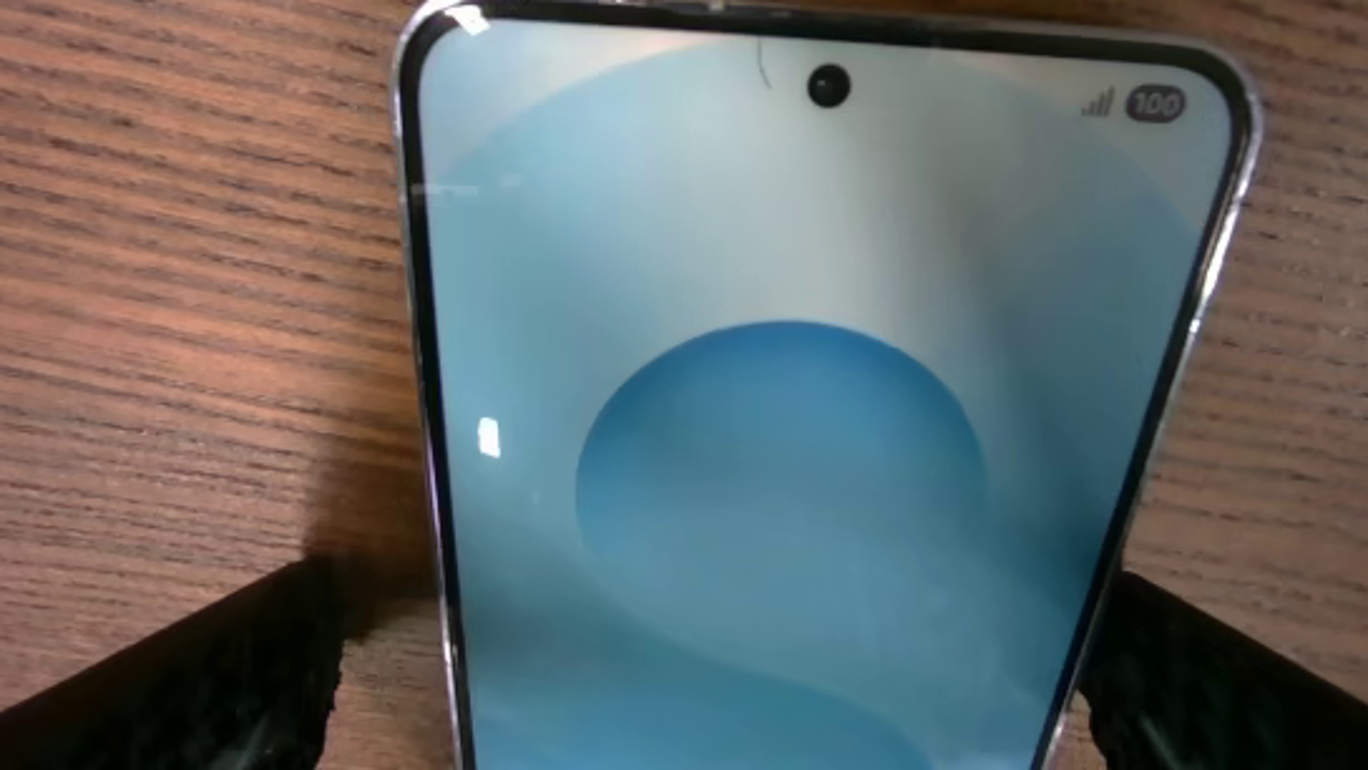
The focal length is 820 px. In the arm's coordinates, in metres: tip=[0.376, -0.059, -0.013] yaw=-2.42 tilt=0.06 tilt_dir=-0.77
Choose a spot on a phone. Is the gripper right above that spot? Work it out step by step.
Phone: at (816, 242)
Going straight down, the gripper lands at: (713, 608)
Error right in the image ≈ 0.009 m
Error up in the image ≈ 0.047 m
Image right, in the arm's axes = (cos(yaw), sin(yaw)) = (cos(-2.42), sin(-2.42)) = (-0.751, -0.661)
Image up, in the arm's axes = (-sin(yaw), cos(yaw)) = (0.661, -0.751)
Move = error right × image right + error up × image up = 0.009 × (-0.751, -0.661) + 0.047 × (0.661, -0.751) = (0.024, -0.041) m
Target = tip + move = (0.376, -0.059) + (0.024, -0.041) = (0.400, -0.100) m
Distance to move = √(0.024² + (-0.041)²) = 0.048 m
Lined up (within 0.02 m)? 0.048 ≥ 0.02, so no
